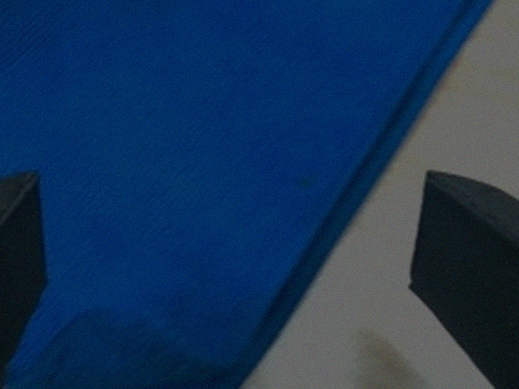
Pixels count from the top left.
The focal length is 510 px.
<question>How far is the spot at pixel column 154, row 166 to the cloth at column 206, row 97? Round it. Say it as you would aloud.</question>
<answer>three centimetres</answer>
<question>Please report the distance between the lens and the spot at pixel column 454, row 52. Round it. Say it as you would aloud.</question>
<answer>seventeen centimetres</answer>
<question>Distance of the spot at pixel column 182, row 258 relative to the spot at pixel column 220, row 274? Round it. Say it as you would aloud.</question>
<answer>one centimetre</answer>
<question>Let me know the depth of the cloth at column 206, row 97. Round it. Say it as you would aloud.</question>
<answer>sixteen centimetres</answer>
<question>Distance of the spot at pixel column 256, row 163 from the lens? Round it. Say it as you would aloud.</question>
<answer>fifteen centimetres</answer>
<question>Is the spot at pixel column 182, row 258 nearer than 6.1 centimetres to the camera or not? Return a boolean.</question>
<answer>false</answer>
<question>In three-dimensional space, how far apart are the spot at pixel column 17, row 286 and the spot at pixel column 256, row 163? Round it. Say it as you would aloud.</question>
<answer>eight centimetres</answer>
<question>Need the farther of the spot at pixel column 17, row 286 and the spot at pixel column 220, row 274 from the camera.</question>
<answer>the spot at pixel column 220, row 274</answer>
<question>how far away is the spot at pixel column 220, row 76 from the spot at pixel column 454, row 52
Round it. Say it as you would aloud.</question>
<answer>seven centimetres</answer>
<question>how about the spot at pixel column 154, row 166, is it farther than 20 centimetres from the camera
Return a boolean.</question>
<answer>false</answer>
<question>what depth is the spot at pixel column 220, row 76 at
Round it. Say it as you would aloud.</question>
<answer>seventeen centimetres</answer>
